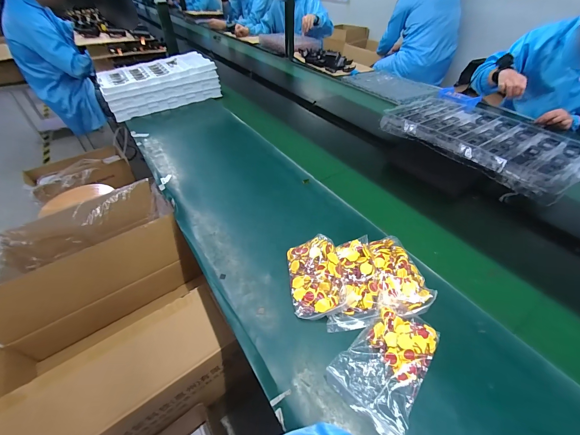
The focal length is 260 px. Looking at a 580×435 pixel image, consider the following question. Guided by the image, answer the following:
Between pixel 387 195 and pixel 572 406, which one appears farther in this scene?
pixel 387 195

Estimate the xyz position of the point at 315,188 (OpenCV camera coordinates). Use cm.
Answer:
(6.6, -7.5, 66.6)

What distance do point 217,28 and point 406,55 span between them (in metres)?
1.511

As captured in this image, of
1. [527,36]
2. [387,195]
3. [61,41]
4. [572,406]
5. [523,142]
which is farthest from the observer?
[61,41]

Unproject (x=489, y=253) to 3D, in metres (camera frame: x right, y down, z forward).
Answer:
(0.467, 0.084, 0.608)

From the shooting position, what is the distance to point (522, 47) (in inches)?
39.57

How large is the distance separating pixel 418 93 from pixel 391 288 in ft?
3.498

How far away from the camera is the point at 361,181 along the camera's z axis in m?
0.704

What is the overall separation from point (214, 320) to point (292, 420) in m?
0.334

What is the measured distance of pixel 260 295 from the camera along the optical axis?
469 mm

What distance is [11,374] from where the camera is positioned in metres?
0.555

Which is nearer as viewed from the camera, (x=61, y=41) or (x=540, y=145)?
(x=540, y=145)

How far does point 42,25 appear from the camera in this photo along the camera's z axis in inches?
47.77

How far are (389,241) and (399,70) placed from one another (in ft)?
6.610

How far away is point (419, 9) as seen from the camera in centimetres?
183.2

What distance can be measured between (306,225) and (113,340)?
19.40 inches

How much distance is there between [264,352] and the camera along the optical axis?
0.403 metres

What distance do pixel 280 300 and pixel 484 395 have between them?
0.316 meters

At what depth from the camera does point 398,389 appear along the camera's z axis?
35.9cm

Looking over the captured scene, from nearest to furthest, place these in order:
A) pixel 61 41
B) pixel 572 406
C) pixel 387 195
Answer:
pixel 572 406 → pixel 387 195 → pixel 61 41

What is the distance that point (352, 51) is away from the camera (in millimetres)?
2431

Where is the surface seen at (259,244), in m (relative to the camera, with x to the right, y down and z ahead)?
(-0.065, 0.059, 0.558)

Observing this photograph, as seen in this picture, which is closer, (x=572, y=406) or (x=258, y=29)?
(x=572, y=406)
